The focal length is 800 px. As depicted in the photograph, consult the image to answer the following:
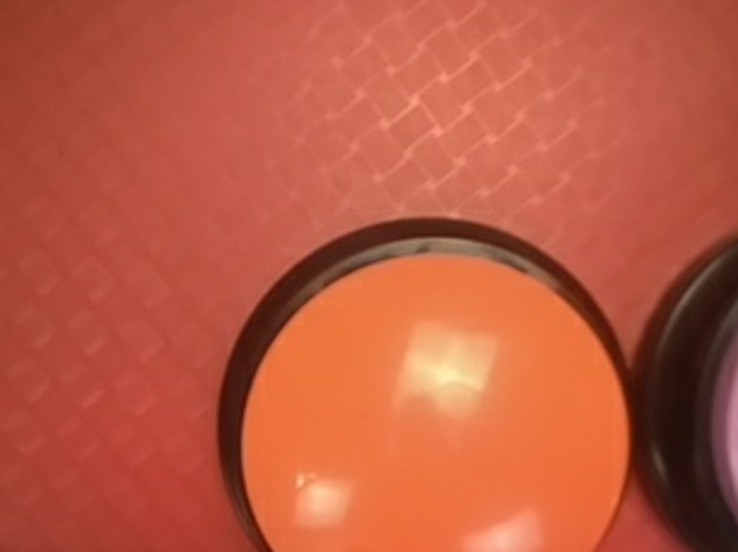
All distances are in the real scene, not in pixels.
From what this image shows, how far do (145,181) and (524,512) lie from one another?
0.350 ft

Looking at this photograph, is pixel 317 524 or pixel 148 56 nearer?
pixel 317 524

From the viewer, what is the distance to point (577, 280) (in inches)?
6.99

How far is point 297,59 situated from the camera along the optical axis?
0.596 feet

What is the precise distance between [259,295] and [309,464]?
4.8 cm

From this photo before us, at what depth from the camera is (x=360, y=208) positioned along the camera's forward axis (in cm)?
17.9

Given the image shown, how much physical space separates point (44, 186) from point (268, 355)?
0.071 metres

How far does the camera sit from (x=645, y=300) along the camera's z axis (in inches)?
6.95

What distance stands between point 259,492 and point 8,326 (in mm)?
73

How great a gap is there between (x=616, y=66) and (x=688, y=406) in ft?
0.259

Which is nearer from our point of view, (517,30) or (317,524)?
(317,524)

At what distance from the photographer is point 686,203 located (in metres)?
0.179

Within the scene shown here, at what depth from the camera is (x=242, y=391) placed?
0.151 meters

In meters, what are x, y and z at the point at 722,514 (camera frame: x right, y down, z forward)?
(0.072, 0.048, 0.151)

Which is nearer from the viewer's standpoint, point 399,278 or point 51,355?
point 399,278

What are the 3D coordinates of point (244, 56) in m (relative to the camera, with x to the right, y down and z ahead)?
(-0.027, -0.048, 0.182)

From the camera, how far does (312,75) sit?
18.1 cm

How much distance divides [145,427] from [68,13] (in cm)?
9.1

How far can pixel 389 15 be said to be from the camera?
182 mm

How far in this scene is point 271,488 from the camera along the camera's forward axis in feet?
0.471

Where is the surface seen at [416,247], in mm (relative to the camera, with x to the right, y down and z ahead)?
(9, -6, 151)
